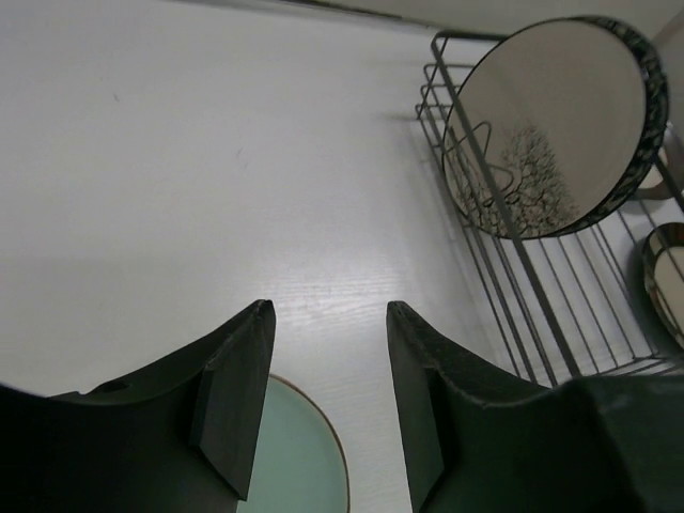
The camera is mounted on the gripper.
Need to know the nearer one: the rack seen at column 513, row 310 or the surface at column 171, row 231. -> the surface at column 171, row 231
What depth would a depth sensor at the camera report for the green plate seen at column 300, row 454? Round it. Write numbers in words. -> thirteen inches
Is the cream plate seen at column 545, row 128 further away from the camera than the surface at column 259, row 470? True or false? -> true
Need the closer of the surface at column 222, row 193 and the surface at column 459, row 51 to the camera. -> the surface at column 222, row 193
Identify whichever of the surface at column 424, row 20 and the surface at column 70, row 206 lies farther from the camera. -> the surface at column 424, row 20
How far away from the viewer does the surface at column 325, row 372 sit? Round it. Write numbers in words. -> fifteen inches
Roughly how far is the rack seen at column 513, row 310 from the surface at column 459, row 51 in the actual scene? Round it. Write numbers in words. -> sixteen inches
